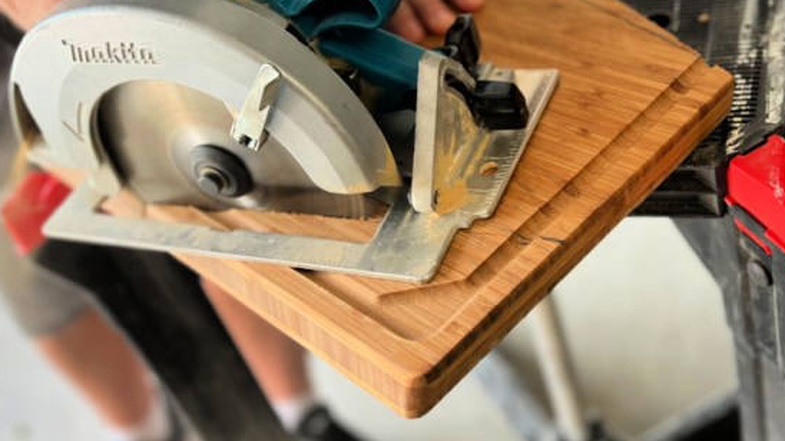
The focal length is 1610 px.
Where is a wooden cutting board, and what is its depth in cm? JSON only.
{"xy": [540, 206], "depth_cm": 90.6}
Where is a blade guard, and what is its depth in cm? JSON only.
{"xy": [189, 60], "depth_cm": 88.5}
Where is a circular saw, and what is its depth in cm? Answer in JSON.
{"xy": [265, 86], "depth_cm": 86.9}
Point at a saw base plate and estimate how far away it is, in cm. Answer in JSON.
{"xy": [371, 258], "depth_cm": 91.3}
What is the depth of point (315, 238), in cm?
94.7
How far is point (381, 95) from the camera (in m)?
0.955
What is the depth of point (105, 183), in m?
1.029
